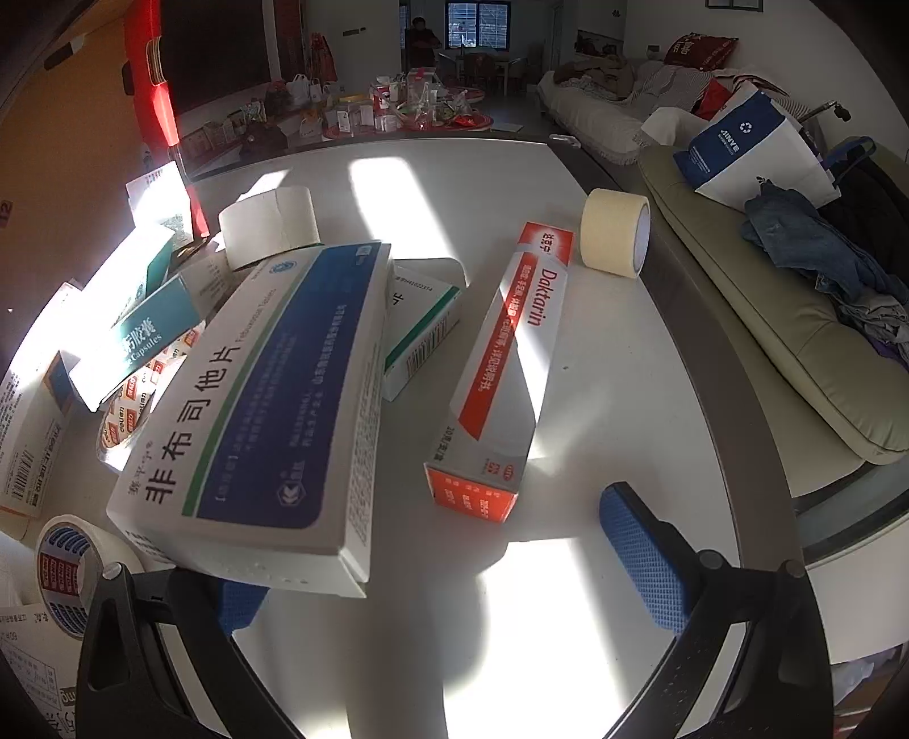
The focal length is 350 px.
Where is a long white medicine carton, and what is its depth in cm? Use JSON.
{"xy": [475, 468], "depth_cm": 7.1}
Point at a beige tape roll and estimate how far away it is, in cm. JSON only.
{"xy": [617, 219], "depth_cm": 14.9}
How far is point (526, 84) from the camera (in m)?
3.61
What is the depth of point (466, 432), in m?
0.08
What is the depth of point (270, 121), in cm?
206.2
